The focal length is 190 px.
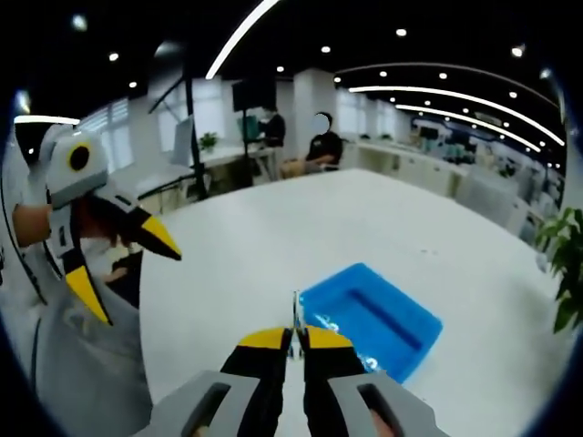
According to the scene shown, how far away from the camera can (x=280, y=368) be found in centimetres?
6.3

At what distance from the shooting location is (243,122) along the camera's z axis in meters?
1.462

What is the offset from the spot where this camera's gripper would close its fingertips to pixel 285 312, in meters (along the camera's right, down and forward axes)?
(-0.018, 0.063, 0.154)

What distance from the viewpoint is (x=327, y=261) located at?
383 mm

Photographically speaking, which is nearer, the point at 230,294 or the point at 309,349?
the point at 309,349

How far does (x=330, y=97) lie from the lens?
9.549 ft

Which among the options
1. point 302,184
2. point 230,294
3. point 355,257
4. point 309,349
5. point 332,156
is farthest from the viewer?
point 332,156

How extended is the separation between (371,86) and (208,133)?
3.750 metres

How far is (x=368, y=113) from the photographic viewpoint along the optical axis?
4092mm

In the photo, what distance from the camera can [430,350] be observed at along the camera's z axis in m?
0.189

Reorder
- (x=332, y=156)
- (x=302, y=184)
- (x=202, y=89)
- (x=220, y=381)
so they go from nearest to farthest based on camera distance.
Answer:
(x=220, y=381), (x=302, y=184), (x=332, y=156), (x=202, y=89)

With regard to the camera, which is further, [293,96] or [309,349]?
[293,96]

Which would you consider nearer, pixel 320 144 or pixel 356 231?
pixel 356 231

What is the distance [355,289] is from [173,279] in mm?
354

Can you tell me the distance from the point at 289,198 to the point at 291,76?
3.872 m

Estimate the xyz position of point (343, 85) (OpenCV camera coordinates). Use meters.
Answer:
(1.178, -3.511, 3.525)

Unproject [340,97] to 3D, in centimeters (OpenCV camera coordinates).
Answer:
(108.4, -318.7, 369.2)

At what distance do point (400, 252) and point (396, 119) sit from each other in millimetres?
5874

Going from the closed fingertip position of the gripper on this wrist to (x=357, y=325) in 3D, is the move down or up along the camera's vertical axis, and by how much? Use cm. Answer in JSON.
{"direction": "down", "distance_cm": 7.5}

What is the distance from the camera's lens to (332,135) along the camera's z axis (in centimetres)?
189.1

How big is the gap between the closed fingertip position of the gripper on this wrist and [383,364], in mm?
171

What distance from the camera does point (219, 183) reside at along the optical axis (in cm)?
237.4

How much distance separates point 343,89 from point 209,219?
4784 millimetres

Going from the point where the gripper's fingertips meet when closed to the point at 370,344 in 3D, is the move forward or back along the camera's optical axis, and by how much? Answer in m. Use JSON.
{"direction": "forward", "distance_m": 0.094}

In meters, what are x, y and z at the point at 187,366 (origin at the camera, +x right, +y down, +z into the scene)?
(-0.147, 0.185, 0.187)

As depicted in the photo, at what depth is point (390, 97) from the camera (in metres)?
3.897

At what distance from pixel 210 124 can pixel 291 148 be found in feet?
5.691
